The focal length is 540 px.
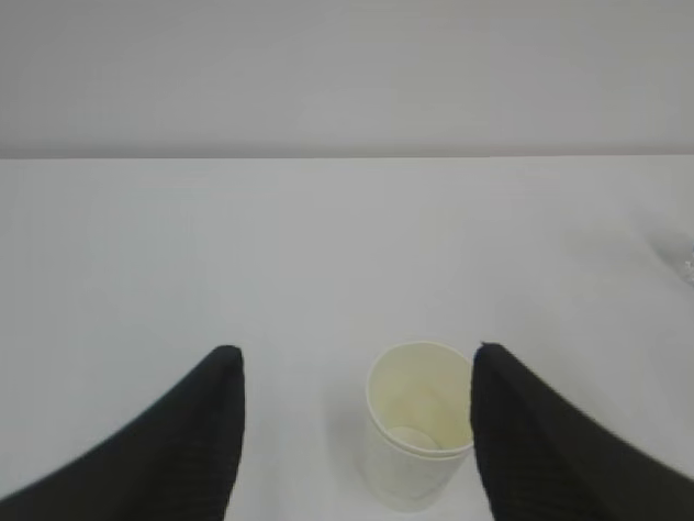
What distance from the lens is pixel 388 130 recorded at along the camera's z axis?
2.144 ft

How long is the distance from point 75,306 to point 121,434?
0.402 meters

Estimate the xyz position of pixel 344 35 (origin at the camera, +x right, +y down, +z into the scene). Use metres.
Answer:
(-0.003, -0.235, 0.561)

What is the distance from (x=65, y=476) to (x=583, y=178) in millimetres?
682

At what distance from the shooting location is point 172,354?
16.27 inches

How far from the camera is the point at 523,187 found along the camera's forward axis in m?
0.632

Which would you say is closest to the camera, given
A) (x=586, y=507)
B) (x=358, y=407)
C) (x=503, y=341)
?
(x=586, y=507)

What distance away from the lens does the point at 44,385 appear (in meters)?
0.386

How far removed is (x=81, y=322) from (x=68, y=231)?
4.76 inches

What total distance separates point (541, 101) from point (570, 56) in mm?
59

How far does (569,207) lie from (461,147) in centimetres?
15.5

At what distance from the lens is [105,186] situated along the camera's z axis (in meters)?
0.565

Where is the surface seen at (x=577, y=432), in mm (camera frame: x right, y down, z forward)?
(35, 26, 83)

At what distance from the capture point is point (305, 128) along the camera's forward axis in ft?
2.084

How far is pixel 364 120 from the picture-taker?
2.095ft

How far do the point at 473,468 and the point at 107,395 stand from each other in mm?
256

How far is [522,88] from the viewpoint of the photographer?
2.091ft

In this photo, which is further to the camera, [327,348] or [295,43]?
[295,43]

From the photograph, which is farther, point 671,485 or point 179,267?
point 179,267

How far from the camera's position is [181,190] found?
1.868 ft

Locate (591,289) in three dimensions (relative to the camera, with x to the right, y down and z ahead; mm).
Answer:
(229, 27, 509)

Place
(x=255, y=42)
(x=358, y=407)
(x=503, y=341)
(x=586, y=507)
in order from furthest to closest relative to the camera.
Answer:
(x=255, y=42) > (x=503, y=341) > (x=358, y=407) > (x=586, y=507)

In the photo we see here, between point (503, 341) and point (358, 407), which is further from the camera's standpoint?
point (503, 341)
